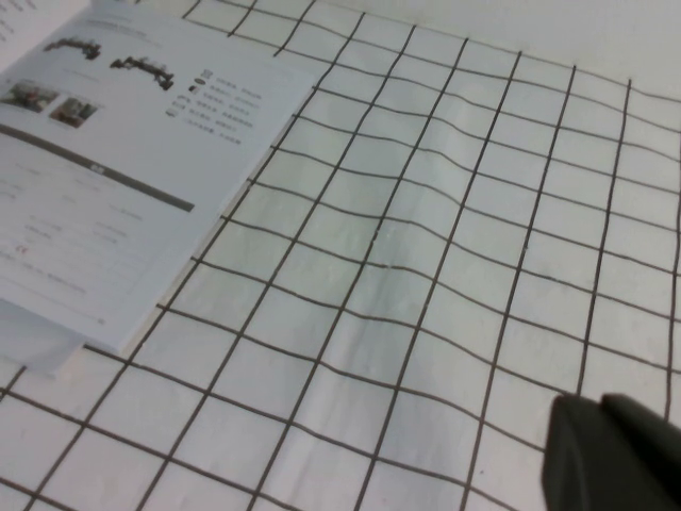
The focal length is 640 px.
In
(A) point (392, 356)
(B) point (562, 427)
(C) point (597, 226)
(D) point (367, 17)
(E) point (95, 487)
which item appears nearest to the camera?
(B) point (562, 427)

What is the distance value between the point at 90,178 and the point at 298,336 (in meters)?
0.177

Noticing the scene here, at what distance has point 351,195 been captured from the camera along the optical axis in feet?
1.450

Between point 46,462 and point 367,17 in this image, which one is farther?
point 367,17

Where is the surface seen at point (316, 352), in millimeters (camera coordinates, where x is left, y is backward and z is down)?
(12, -364, 47)

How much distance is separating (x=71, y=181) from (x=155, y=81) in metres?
0.116

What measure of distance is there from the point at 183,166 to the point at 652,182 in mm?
336

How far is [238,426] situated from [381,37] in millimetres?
370

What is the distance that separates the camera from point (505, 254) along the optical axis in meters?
0.420

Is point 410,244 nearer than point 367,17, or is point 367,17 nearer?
point 410,244

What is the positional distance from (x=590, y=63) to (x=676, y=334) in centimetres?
26.6

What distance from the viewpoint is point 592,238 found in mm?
435

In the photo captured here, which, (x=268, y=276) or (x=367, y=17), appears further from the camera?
(x=367, y=17)

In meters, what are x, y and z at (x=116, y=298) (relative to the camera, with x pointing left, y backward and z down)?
(0.127, -0.371, 0.017)

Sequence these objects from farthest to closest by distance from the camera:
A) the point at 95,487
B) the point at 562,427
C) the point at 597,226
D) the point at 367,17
1. the point at 367,17
2. the point at 597,226
3. the point at 95,487
4. the point at 562,427

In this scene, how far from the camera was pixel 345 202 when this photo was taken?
17.22 inches

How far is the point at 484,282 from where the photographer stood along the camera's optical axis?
1.328 ft

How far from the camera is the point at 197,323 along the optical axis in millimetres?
370

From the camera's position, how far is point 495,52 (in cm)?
55.6

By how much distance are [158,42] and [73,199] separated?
0.586 ft

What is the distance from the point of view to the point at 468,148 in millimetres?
481

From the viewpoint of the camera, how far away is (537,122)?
505 millimetres

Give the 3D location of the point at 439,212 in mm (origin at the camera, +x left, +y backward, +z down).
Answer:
(-69, -437, -39)
